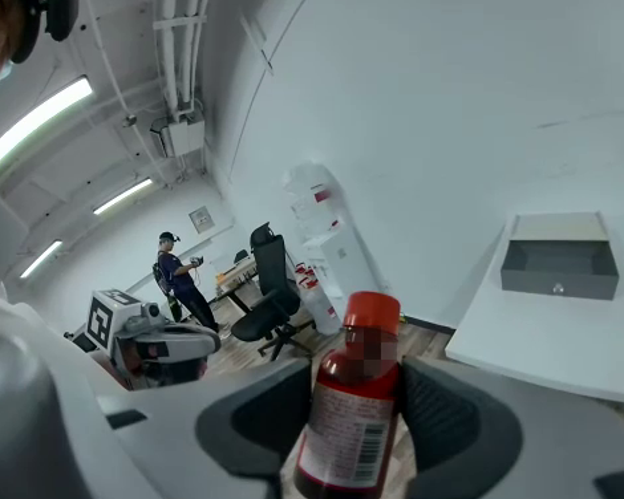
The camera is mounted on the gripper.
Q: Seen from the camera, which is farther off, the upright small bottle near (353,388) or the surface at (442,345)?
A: surface at (442,345)
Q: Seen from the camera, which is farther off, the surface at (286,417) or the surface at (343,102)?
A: surface at (343,102)
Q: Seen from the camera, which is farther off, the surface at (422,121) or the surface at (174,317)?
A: surface at (174,317)
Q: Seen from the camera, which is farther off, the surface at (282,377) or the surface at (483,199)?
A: surface at (483,199)
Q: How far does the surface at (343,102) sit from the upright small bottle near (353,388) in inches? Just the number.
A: 43.9
